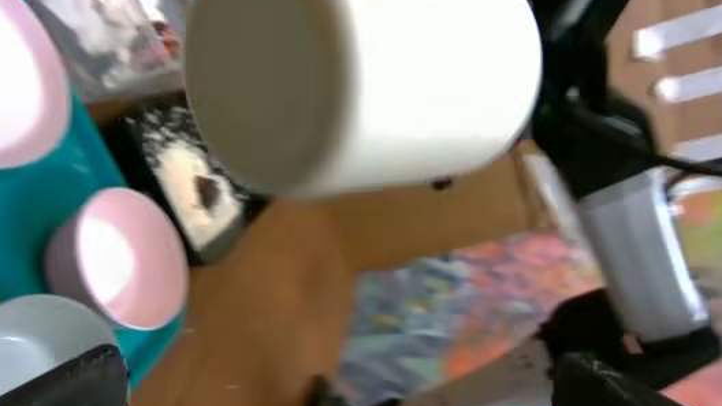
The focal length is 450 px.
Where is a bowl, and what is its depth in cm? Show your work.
Position in the image: (115, 260)
Endpoints: (64, 225), (186, 290)
Span in pixels = sqrt((186 - 64)^2 + (290 - 225)^2) = 138 px
Physical span: about 12.0 cm
Distance = focal length * physical span / span in pixels = 450 * 12.0 / 138 = 39.1 cm
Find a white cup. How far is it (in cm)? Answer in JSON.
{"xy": [364, 64], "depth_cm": 8.6}
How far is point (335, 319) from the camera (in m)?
0.88
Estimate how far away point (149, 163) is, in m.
0.45
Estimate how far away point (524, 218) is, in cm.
104.1
